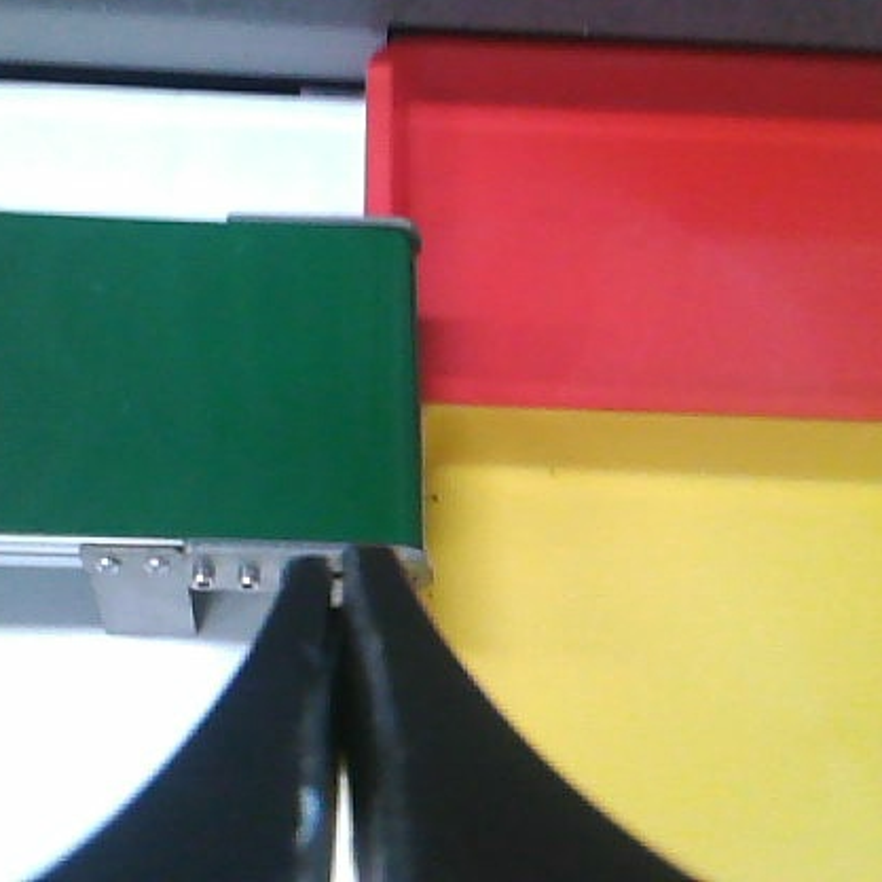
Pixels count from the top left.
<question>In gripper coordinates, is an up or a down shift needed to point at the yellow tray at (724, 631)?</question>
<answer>down</answer>
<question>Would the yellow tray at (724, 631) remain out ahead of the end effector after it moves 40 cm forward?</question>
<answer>no</answer>
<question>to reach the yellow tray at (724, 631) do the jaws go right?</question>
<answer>yes</answer>
